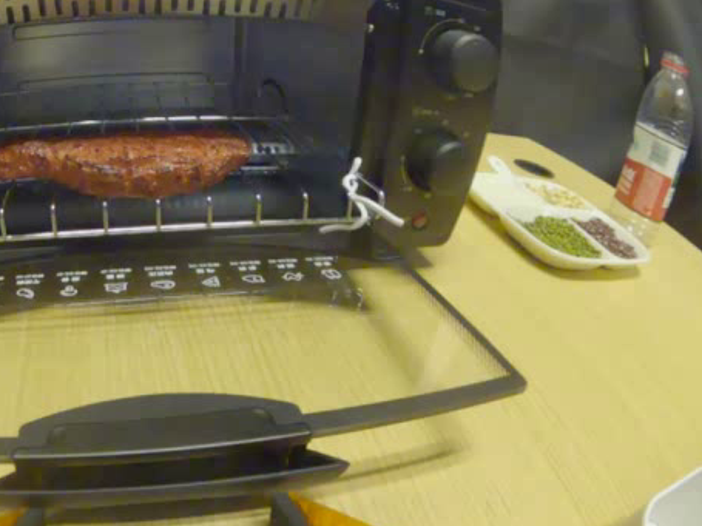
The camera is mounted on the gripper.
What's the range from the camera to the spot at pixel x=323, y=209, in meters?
0.287 m
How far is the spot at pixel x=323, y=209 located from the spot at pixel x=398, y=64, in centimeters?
10.4 cm
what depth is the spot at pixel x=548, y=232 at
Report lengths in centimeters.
41.6 cm
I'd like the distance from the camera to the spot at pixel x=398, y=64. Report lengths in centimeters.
24.5 cm
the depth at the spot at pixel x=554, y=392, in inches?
10.1 in
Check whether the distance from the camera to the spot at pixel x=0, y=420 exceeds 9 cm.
yes
